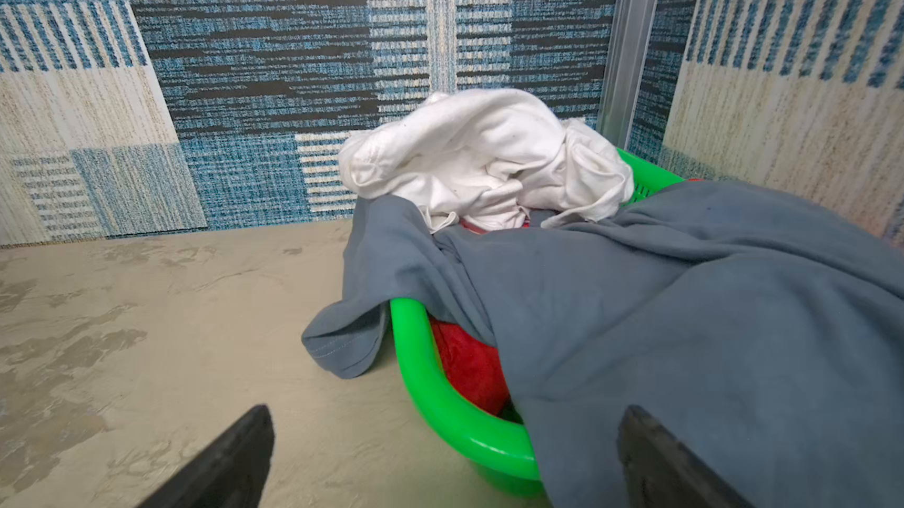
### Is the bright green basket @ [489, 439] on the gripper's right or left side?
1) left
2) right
2)

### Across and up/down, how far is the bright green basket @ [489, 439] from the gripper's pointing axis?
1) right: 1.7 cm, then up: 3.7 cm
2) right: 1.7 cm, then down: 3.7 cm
2)

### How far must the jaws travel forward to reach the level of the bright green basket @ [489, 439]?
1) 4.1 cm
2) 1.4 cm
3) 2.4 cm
3)

